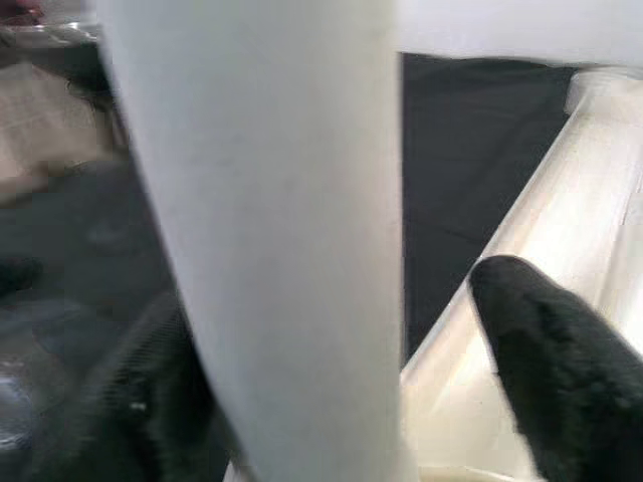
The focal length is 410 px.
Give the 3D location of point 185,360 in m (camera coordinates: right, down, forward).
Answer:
(-0.022, 0.020, 0.066)

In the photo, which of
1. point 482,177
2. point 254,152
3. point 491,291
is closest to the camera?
point 254,152

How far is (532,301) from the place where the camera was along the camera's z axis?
7.3 cm

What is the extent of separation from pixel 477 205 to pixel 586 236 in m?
0.078

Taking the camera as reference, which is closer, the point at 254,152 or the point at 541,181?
the point at 254,152

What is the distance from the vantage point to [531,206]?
0.927 feet

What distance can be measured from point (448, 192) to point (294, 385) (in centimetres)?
29.1

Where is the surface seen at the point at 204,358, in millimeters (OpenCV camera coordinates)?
(-19, 20, 66)

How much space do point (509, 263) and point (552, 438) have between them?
0.036m

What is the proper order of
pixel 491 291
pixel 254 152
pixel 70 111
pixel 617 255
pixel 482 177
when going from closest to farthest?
pixel 254 152 < pixel 491 291 < pixel 617 255 < pixel 482 177 < pixel 70 111

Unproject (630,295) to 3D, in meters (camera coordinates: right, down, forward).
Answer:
(0.166, 0.031, 0.215)

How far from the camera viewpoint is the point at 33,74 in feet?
2.829

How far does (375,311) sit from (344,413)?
18 millimetres

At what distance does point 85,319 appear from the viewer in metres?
0.255

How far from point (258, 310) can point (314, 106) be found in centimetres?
2.9

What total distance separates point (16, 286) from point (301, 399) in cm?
30.7

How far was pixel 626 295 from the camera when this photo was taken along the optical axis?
215 millimetres

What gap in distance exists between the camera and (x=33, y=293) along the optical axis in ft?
0.914

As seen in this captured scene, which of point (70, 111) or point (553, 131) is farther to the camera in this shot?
point (70, 111)

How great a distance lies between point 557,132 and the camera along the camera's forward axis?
38.2 cm

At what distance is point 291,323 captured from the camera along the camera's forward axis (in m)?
0.058

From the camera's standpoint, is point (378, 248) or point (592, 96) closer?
point (378, 248)

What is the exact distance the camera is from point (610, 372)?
2.28 inches
